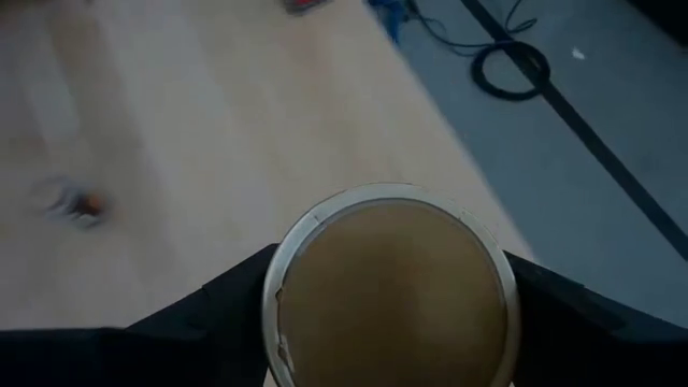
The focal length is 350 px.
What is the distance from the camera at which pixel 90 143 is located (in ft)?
1.305

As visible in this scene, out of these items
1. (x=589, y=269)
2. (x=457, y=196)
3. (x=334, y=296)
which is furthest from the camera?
(x=589, y=269)

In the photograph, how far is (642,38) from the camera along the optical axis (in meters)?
1.502

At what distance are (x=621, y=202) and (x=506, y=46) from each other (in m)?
0.757

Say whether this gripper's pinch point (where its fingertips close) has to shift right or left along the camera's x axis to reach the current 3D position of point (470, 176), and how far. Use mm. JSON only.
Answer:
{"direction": "right", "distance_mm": 76}

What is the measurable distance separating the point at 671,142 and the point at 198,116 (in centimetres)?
171.6

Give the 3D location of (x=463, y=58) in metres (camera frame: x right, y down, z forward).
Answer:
(0.481, -0.555, 1.429)

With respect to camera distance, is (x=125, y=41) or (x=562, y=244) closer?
(x=125, y=41)

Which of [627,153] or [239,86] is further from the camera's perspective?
[627,153]

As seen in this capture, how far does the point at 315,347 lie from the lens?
0.078 m

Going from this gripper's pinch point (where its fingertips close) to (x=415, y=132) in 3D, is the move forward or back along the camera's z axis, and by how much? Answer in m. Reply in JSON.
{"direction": "forward", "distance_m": 0.147}

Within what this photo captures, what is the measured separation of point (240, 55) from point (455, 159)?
12.83 inches

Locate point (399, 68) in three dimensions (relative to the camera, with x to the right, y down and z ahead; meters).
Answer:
(0.041, -0.098, 0.272)

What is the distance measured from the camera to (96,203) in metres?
0.358

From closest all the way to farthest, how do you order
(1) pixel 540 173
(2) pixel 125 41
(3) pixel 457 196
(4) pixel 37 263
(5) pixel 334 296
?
(5) pixel 334 296
(3) pixel 457 196
(4) pixel 37 263
(2) pixel 125 41
(1) pixel 540 173

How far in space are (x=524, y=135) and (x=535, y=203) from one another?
0.885 feet

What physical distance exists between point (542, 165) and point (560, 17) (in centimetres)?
73.2

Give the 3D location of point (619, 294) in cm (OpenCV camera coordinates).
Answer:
(91.4, 33.8, 115.5)

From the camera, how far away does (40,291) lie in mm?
346

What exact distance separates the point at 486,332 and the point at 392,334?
2.1 cm

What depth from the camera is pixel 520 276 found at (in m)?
0.080

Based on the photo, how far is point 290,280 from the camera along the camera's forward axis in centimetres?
8.0

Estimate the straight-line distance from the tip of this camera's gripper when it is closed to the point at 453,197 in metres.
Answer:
0.147

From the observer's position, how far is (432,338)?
3.12 inches

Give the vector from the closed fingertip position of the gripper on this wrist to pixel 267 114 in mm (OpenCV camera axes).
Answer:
(-75, -82, 169)

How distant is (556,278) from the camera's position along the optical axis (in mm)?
77

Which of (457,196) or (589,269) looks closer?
(457,196)
